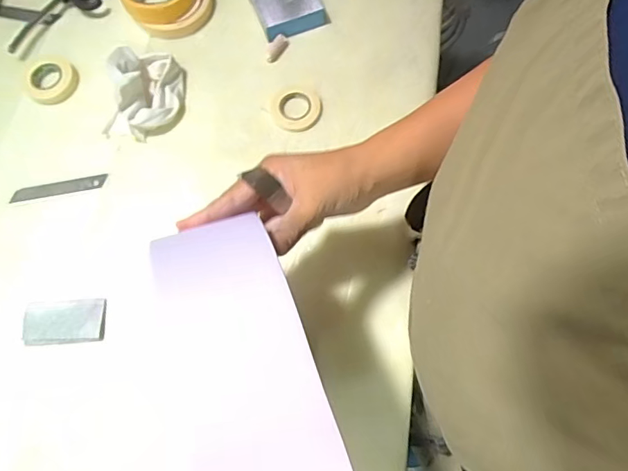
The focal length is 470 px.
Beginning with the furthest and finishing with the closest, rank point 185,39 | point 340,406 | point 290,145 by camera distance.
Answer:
point 185,39
point 290,145
point 340,406

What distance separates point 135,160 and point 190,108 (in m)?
0.08

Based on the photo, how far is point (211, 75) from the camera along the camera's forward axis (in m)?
0.53

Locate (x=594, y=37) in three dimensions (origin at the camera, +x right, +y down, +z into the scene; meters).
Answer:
(0.096, -0.068, 0.161)

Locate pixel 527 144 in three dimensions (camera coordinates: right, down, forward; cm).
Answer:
(8.1, -3.4, 17.7)

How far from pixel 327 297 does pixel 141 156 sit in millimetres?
249

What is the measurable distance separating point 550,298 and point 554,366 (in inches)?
0.99

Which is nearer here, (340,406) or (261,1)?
(340,406)

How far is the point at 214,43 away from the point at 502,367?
1.576ft

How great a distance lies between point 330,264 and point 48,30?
1.431 ft

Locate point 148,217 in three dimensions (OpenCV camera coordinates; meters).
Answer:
(-0.169, -0.018, 0.481)

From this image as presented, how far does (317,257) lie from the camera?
1.496ft

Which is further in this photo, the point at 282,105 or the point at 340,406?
the point at 282,105

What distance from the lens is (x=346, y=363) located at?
0.43m

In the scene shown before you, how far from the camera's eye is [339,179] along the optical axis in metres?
0.33

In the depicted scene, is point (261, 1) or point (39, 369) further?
point (261, 1)

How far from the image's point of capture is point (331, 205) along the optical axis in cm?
32.6

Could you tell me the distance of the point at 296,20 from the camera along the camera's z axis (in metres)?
0.52

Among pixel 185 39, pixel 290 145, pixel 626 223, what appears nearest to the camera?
pixel 626 223

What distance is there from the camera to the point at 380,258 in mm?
464

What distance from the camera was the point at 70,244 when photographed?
1.544ft

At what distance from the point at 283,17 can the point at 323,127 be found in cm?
13.4

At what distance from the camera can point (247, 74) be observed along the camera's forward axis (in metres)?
0.53
